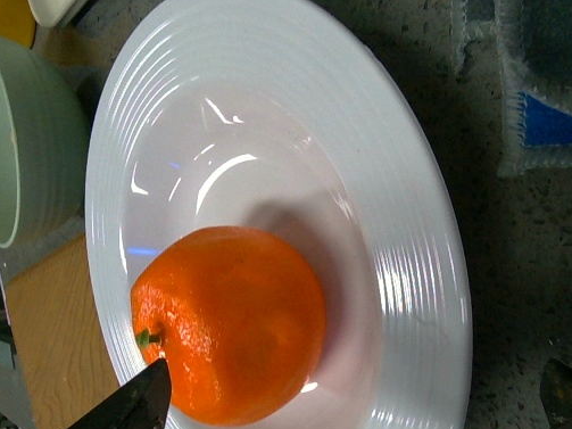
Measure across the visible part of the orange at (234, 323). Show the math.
Real span ≈ 6.8 cm
Edge pixels: (181, 239), (284, 403)
Span in the image = √((284 − 181)² + (403 − 239)²) = 194 px
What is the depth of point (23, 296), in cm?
44.9
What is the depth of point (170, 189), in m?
0.219
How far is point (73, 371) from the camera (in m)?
0.378
